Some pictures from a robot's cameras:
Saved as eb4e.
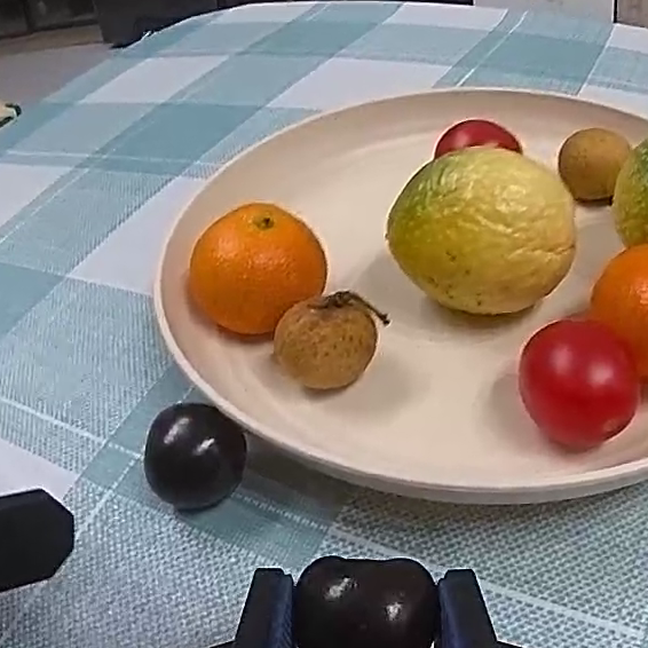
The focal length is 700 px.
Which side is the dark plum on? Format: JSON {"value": "left"}
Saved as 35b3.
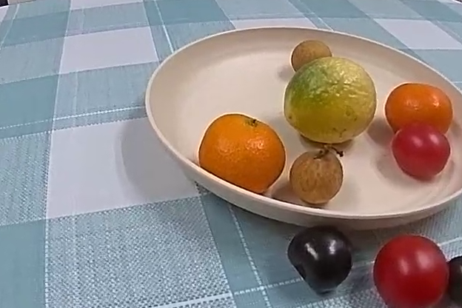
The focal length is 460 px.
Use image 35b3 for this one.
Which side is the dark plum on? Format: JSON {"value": "right"}
